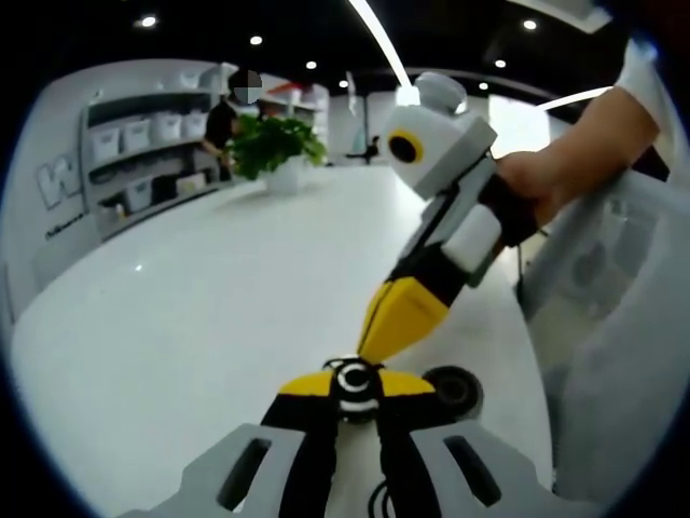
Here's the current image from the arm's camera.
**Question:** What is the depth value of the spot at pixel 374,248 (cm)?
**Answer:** Depth: 32 centimeters.

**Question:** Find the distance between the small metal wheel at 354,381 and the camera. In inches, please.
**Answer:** 5 inches, roughly.

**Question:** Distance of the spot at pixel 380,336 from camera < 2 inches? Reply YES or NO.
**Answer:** NO

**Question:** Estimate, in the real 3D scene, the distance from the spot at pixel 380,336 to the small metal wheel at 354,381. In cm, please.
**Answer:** I get 3 centimeters.

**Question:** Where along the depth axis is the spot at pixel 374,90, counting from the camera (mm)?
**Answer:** Somewhere near 3803 millimeters.

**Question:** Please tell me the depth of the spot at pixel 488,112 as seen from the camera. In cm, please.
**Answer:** 324 centimeters.

